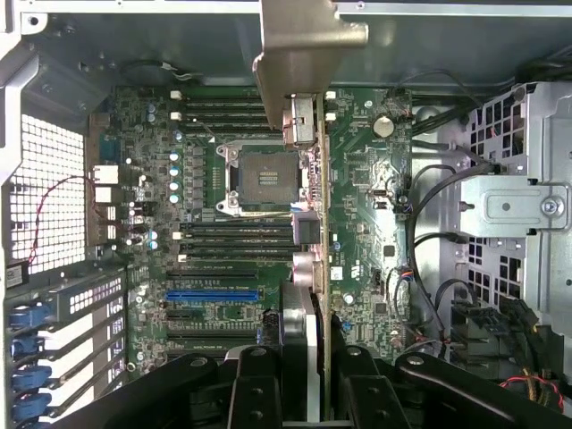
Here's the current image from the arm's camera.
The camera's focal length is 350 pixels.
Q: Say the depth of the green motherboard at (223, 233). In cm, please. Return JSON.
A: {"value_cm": 34.9}
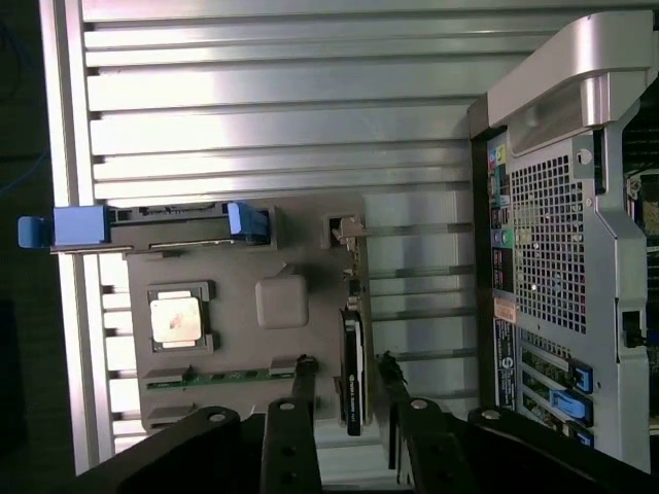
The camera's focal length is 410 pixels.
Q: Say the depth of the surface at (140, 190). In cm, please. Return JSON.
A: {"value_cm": 37.2}
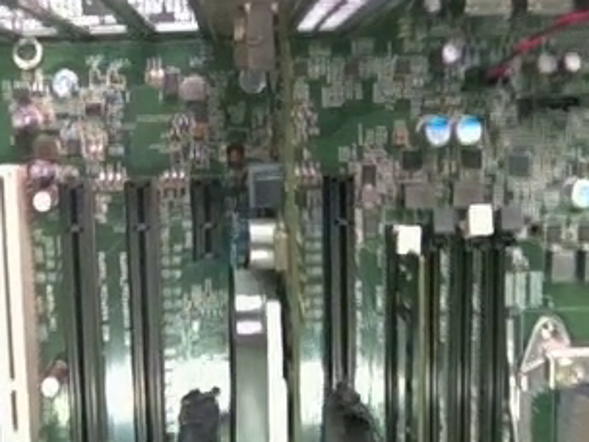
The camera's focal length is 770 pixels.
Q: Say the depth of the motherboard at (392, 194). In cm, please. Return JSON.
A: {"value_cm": 24.3}
